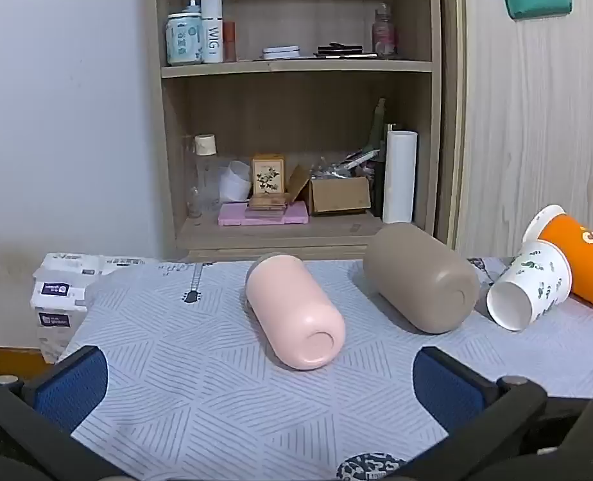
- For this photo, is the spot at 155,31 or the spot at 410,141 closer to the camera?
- That would be the spot at 155,31.
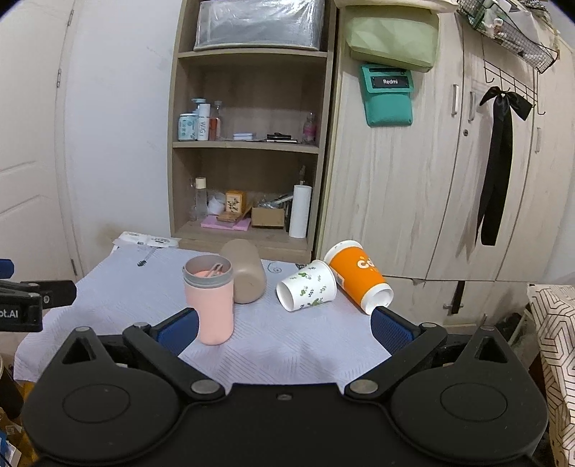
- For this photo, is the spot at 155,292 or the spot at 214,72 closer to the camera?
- That would be the spot at 155,292.
